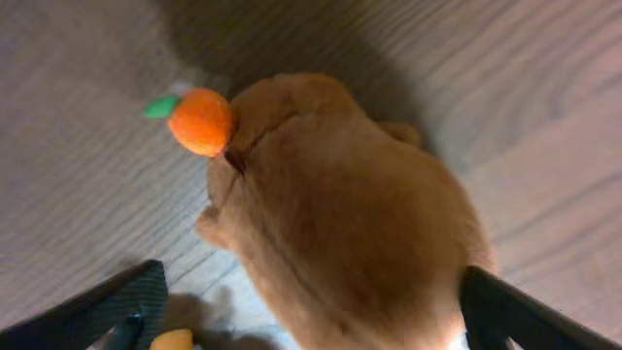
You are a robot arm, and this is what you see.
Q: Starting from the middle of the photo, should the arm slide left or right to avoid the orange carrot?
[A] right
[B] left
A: [A] right
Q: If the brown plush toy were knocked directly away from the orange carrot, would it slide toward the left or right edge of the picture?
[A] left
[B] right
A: [B] right
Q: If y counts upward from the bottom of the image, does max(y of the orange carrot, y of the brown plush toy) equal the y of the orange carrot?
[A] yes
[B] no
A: [A] yes
